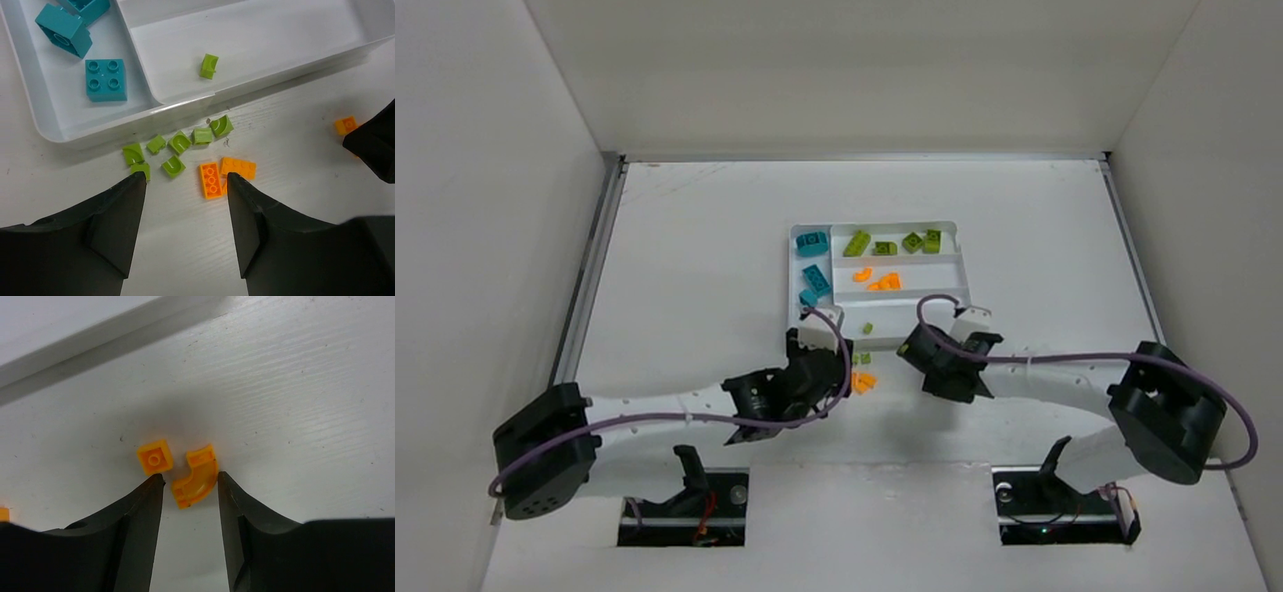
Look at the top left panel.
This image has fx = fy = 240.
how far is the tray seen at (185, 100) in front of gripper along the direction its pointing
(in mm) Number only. 68
